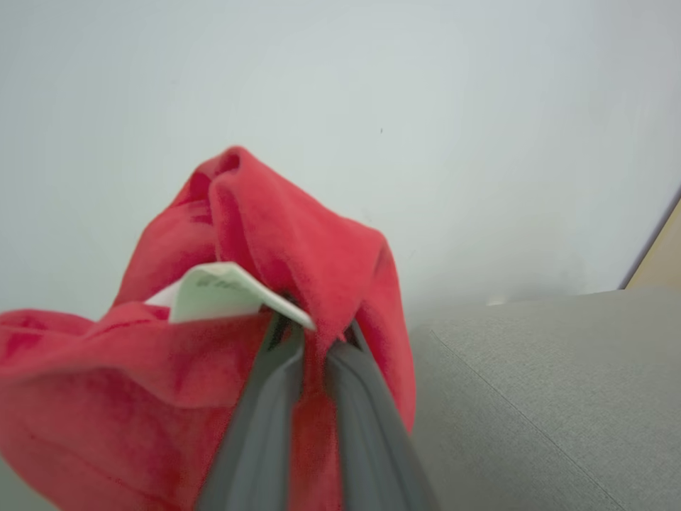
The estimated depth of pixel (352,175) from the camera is 66.7 centimetres.
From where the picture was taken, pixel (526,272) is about 111.8 centimetres away.
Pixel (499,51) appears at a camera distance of 70.2 centimetres.
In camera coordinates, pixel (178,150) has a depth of 49.7 centimetres.
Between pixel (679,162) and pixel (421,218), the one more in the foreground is pixel (421,218).
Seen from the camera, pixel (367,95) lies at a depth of 61.1 centimetres.
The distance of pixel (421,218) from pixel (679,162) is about 112.8 centimetres.
